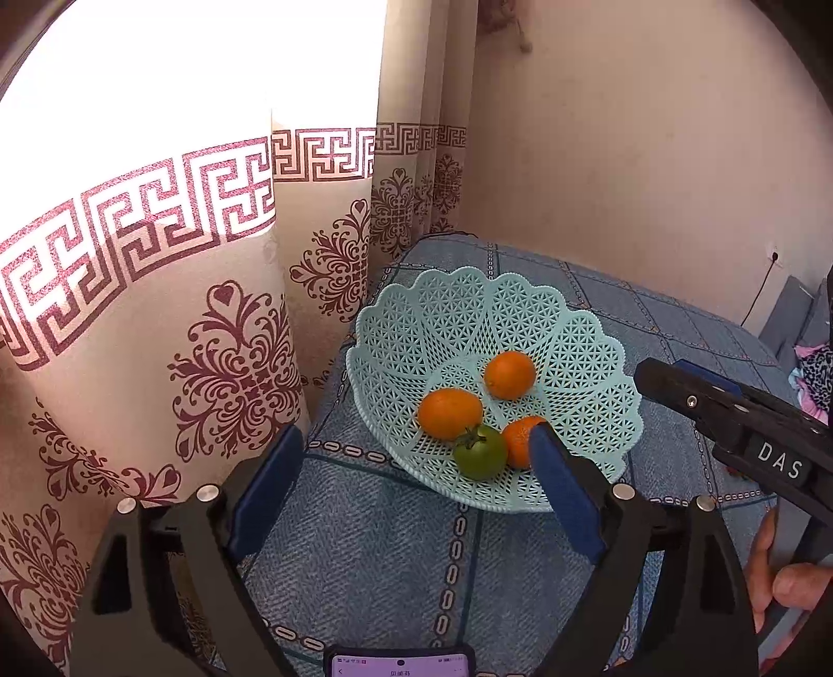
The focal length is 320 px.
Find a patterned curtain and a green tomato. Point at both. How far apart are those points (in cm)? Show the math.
Patterned curtain: at (234, 364), depth ≈ 17.0 cm
Green tomato: at (479, 452), depth ≈ 17.4 cm
Difference across the image ≈ 15.3 cm
Depth difference = 17.4 - 17.0 = 0.4 cm
Straight-line distance = sqrt(difference across the image^2 + depth difference^2) = sqrt(15.3^2 + 0.4^2) = 15.3 cm
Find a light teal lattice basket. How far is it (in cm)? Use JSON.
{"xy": [468, 276], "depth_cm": 28.6}
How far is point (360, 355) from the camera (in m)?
0.210
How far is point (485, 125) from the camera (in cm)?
85.5
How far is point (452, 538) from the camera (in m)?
0.164
